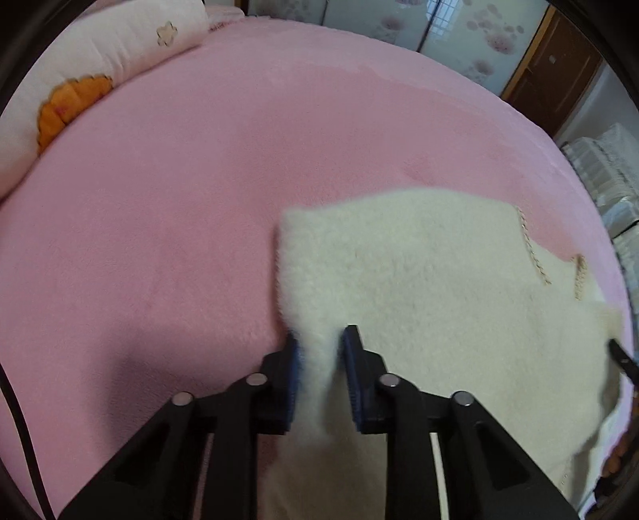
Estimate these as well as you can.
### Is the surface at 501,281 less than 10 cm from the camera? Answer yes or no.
no

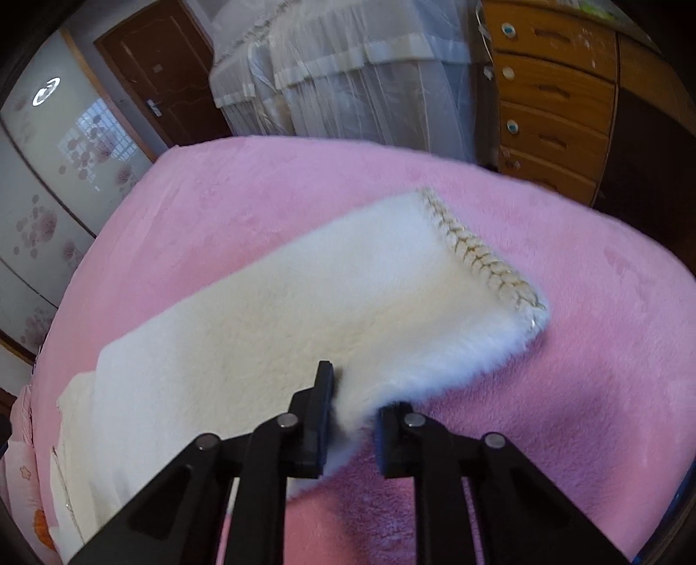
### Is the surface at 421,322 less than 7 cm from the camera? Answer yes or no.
no

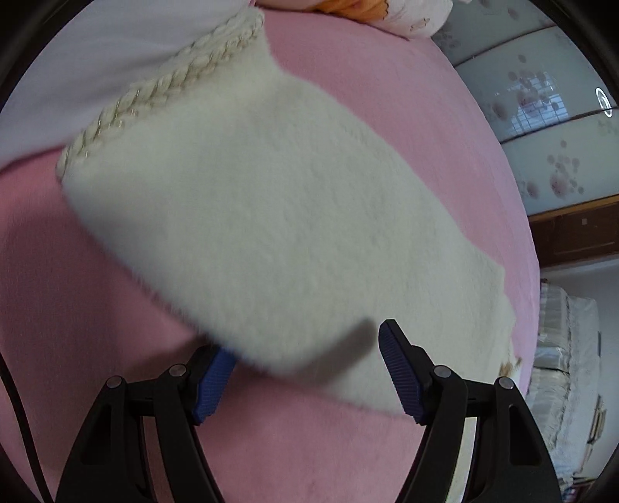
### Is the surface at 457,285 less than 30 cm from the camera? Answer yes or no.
yes

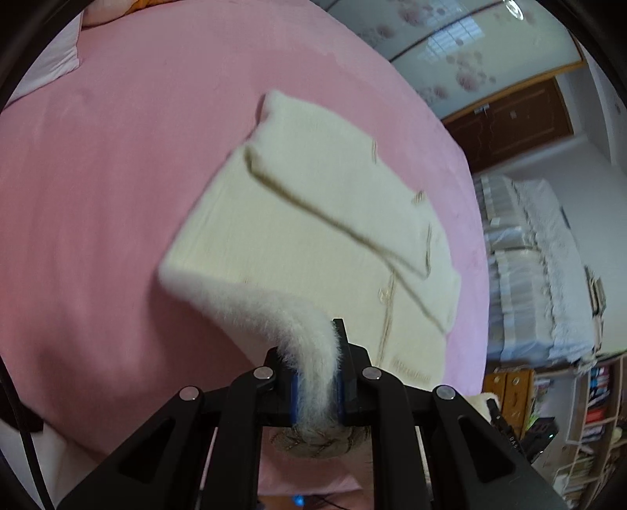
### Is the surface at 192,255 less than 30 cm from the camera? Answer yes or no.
yes

